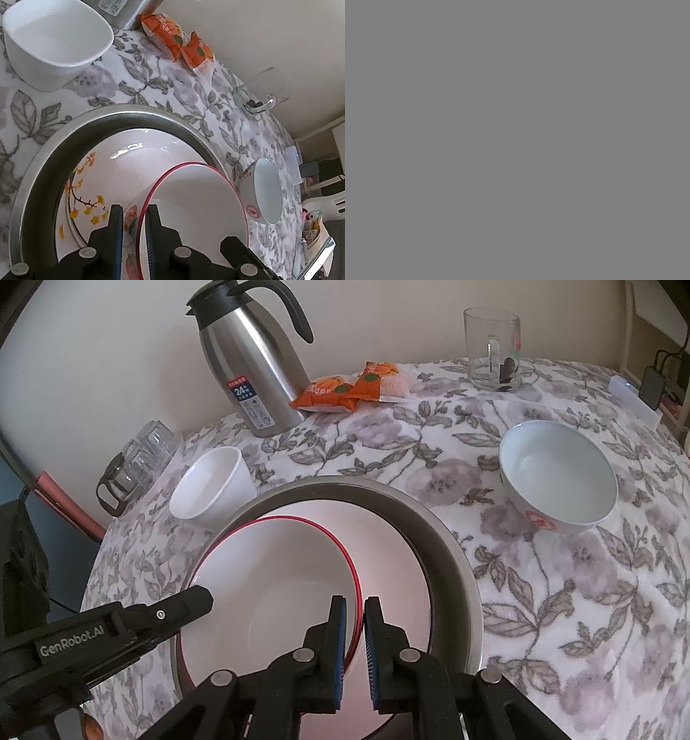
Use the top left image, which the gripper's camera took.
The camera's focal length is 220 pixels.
Estimate depth: the white square bowl seen at (59,36). Tell me briefly.
Maybe 22.6 cm.

Could you estimate how far the red-rimmed white bowl seen at (199,206) is from the camera? Tell me briefly.
Looks like 17.9 cm.

Figure out the depth difference between the larger flower-painted white bowl seen at (97,174) and the closer steel basin seen at (48,160)
Tell me briefly.
By about 3.8 cm.

Is point (282,35) located more distant from the camera compared to point (54,47)?
Yes

What's the length of the vector from the red-rimmed white bowl seen at (199,206) to the white square bowl seen at (59,36)? Tell me briefly.
Straight line: 25.5 cm.

Is point (219,71) less than 68 cm from the camera?
Yes

Distance from point (117,226) to the larger flower-painted white bowl seen at (97,174)? Answer in a sentence.
It's about 7.7 cm.

how far apart point (54,47) and the steel basin seen at (48,160)
Answer in a sentence.
I get 17.7 cm.

